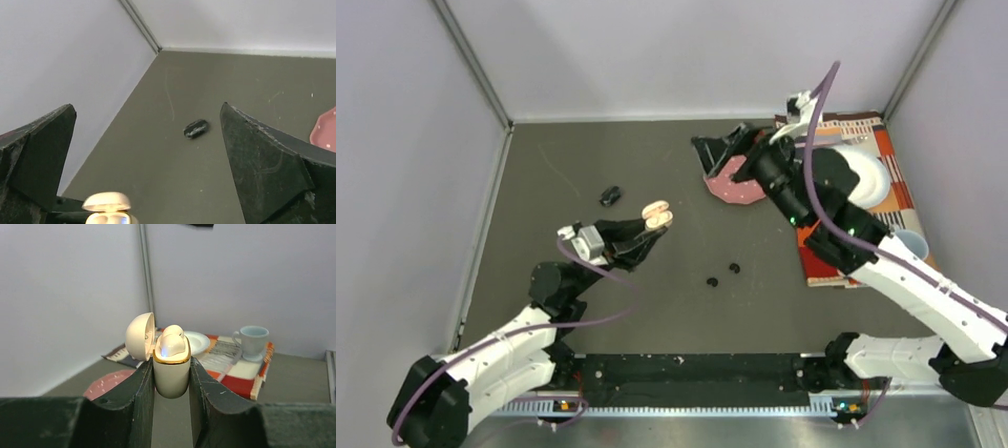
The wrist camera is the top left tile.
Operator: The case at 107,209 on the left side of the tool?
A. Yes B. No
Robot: A
